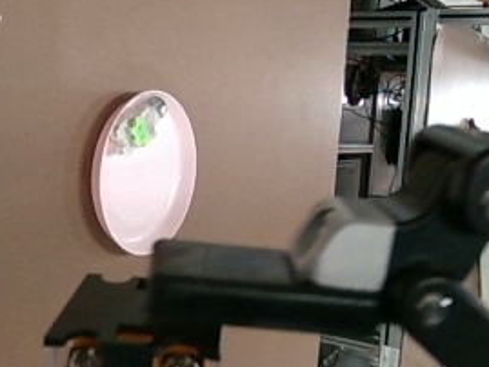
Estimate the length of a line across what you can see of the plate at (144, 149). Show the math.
True size: about 18.1 cm
Opposite edges: (143, 93), (143, 253)
Size in the image = 253 - 93 = 160 px
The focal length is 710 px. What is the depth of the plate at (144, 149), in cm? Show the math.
Depth = focal length * true size / size in the image = 710 * 18.1 / 160 = 80.3 cm
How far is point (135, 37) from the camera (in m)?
0.763
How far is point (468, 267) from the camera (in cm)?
13.1
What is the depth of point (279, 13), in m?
1.054
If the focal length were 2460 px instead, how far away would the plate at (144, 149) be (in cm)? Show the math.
Depth = focal length * true size / size in the image = 2460 * 18.1 / 160 = 278.3 cm
